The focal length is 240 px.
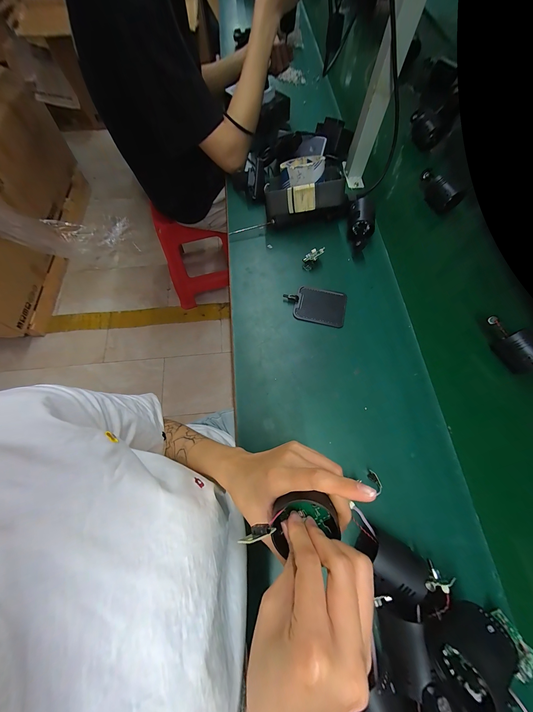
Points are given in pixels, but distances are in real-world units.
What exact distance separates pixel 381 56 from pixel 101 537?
0.800 meters

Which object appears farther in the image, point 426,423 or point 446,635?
point 426,423

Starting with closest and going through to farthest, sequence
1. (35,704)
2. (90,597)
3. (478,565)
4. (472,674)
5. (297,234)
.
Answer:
(35,704) → (90,597) → (472,674) → (478,565) → (297,234)

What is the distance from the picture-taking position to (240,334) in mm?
450

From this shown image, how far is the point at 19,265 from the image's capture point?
1096mm

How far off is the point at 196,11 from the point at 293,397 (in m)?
1.669

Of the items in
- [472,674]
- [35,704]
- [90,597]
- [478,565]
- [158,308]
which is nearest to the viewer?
[35,704]

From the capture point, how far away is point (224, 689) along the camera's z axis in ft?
0.580

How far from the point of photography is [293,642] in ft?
0.419

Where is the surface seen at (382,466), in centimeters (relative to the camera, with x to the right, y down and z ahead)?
(18.3, 17.4, 37.6)

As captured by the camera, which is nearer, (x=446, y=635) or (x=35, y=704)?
(x=35, y=704)

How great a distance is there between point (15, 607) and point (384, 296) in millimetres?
583

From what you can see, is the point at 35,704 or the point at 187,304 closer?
the point at 35,704

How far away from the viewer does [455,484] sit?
1.189ft

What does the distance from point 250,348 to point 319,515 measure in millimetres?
294

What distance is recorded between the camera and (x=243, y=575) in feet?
0.878

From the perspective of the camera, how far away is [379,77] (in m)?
0.464

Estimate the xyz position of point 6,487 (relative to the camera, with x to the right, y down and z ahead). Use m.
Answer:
(-0.160, 0.081, 0.148)

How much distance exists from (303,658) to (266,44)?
91.8 centimetres

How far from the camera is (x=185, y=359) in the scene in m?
1.247

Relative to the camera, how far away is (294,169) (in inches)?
18.68

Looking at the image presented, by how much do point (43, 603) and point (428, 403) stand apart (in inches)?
19.23

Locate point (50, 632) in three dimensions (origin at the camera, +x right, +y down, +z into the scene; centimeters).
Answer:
(-11.8, 15.1, 13.1)
